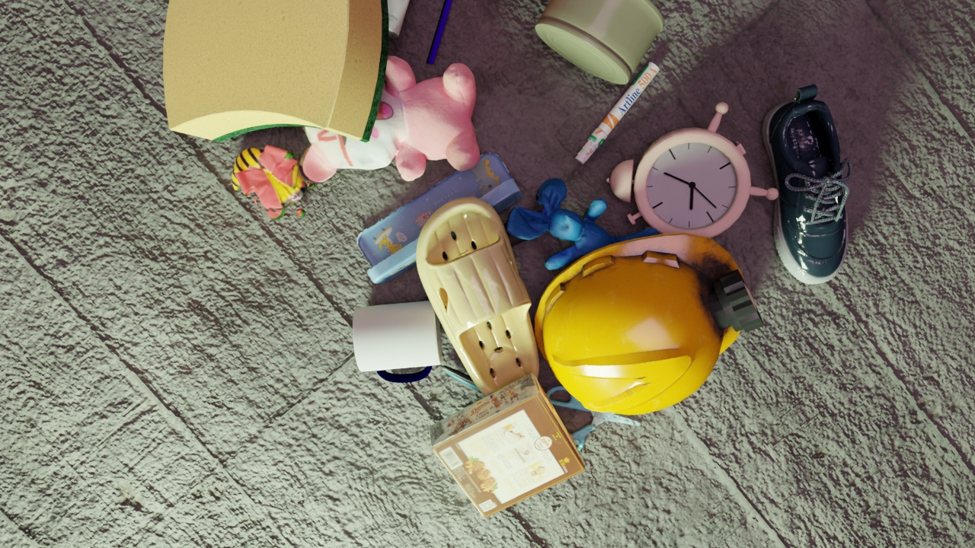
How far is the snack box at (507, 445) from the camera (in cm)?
85.2
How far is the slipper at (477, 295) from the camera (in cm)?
80.2
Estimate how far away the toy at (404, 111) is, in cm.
82.1
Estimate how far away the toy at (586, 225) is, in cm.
83.1
